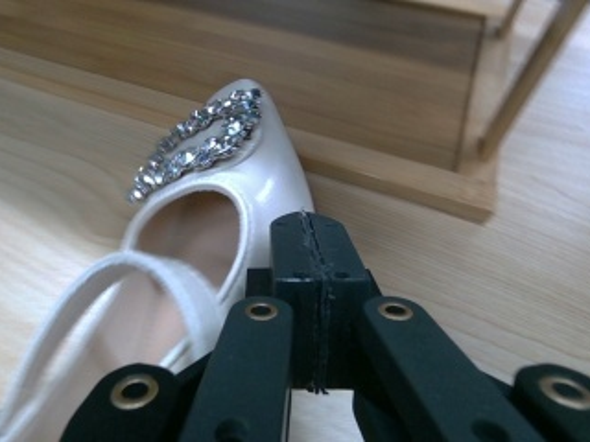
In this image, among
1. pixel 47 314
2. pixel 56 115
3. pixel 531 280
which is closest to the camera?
pixel 47 314

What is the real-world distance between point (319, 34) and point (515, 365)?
0.825 ft

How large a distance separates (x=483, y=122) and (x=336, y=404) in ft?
0.594

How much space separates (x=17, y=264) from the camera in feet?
0.577

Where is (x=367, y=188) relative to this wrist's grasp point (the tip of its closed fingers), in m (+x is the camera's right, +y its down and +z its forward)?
(0.037, -0.023, 0.102)

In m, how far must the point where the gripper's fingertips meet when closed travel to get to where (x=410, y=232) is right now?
0.102

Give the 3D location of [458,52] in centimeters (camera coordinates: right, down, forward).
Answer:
(11.6, -12.1, 29.4)

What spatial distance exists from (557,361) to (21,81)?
1.102ft

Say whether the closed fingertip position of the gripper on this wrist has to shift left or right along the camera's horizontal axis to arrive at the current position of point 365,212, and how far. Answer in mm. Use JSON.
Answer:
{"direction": "right", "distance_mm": 34}

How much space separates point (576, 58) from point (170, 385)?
36.1cm

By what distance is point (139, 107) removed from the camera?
0.238 m

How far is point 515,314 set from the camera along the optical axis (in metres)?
0.175

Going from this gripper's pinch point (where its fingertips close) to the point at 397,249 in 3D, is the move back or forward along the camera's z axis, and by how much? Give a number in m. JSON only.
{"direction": "forward", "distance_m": 0.080}

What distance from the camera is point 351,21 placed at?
1.034 ft

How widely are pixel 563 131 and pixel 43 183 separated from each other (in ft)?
0.989

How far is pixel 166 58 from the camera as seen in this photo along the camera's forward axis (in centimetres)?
27.5

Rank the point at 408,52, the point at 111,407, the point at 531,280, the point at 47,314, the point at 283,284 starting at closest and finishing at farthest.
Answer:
the point at 111,407
the point at 283,284
the point at 47,314
the point at 531,280
the point at 408,52

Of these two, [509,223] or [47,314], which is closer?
[47,314]

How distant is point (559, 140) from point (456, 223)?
0.328 ft

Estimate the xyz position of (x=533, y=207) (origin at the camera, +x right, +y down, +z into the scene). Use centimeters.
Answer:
(12.2, -0.7, 21.3)

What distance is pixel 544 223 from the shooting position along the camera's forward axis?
0.206 m

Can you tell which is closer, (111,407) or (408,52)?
(111,407)

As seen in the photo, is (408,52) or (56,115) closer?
(56,115)

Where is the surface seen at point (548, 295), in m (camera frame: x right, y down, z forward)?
(0.110, 0.033, 0.182)

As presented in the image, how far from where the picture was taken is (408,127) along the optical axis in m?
0.241

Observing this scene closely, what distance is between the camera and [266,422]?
0.160 ft

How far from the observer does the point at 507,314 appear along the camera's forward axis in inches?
6.90
